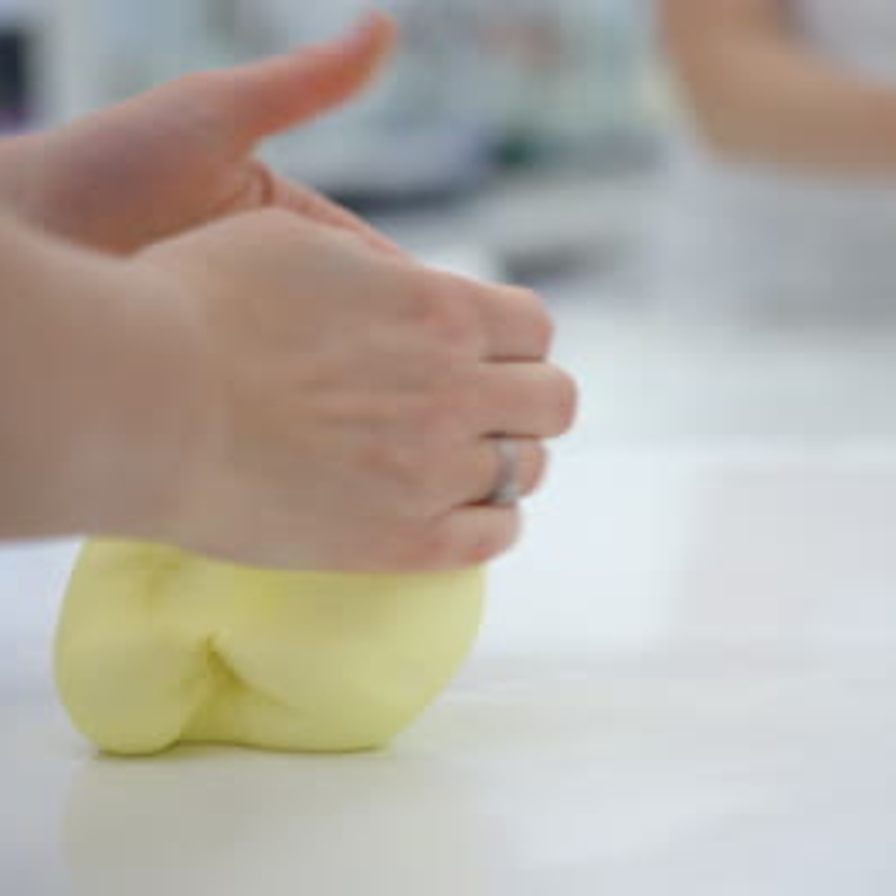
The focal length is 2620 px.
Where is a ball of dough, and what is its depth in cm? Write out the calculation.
Location: (252, 649)
Edge pixels: (56, 653), (470, 646)
Apparent span = √((470 − 56)² + (653 − 646)²) = 414 px
Actual span ≈ 10.5 cm
Distance from the camera = focal length × actual span / apparent span = 2620 × 10.5 / 414 = 66.4 cm
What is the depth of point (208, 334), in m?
0.579
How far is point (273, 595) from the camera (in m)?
0.667
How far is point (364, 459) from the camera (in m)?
0.619
